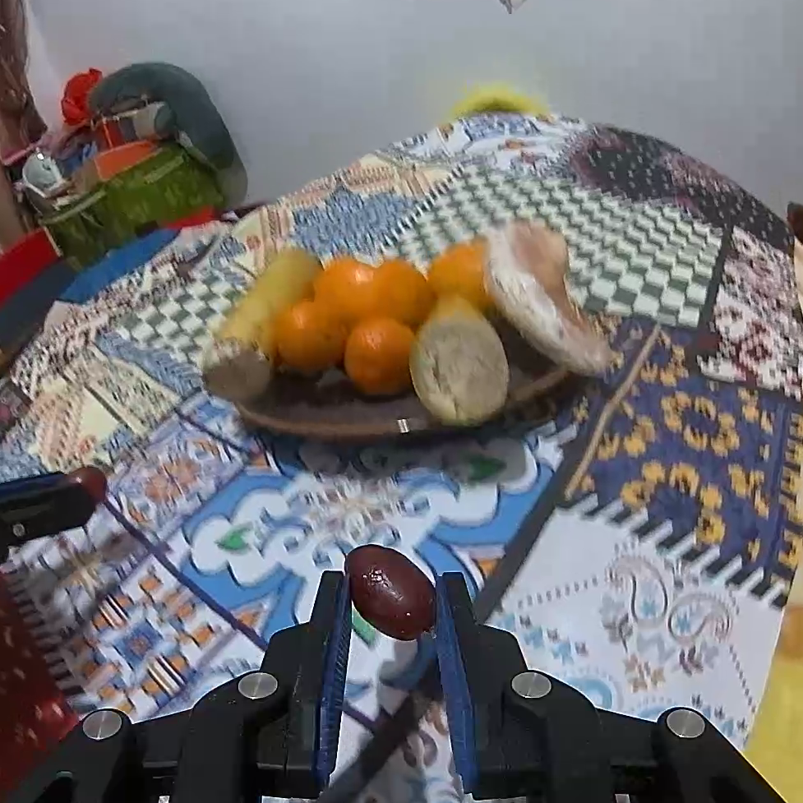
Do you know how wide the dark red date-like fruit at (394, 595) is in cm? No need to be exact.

2 cm

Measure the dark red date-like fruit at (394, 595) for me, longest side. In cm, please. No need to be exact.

3 cm

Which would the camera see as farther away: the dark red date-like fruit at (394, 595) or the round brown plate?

the round brown plate

